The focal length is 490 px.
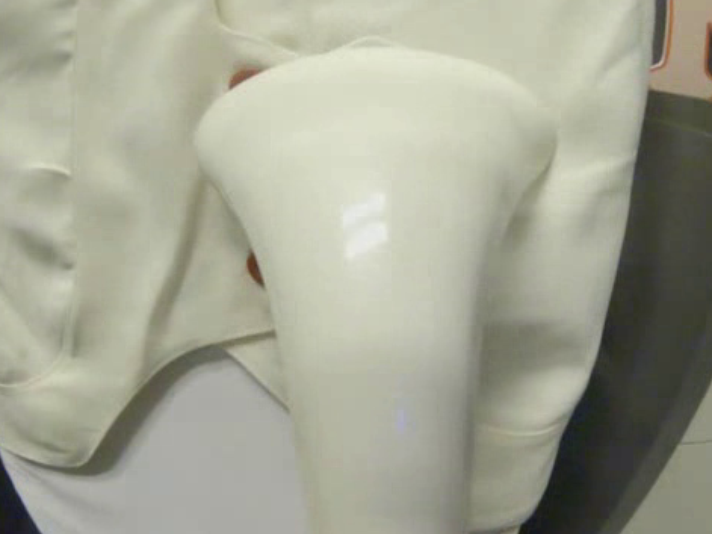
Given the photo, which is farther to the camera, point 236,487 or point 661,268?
point 236,487

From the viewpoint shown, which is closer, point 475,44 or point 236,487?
point 475,44

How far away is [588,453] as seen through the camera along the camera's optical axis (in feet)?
0.707

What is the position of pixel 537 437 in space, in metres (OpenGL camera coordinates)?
(0.073, -0.077, -0.178)

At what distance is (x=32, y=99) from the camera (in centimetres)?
17.0

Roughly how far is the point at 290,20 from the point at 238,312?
123mm

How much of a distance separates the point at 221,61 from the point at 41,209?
0.345ft

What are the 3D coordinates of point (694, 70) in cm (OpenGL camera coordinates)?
(38.3, 29.7, -44.6)

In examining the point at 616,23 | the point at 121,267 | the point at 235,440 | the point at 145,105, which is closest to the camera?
the point at 616,23

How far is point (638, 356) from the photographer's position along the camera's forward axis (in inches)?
7.19

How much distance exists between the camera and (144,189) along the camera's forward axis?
0.568 ft

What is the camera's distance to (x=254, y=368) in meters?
0.189

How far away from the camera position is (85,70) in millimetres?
163

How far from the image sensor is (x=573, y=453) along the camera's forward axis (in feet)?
0.742

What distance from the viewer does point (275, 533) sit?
0.740 ft

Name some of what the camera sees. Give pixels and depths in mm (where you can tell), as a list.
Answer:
- white board [179,519]: 230 mm
- cream garment steamer [375,291]
- cream shirt [91,142]: 171 mm

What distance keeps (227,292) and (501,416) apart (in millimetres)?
118

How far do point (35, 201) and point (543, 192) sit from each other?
0.203 m
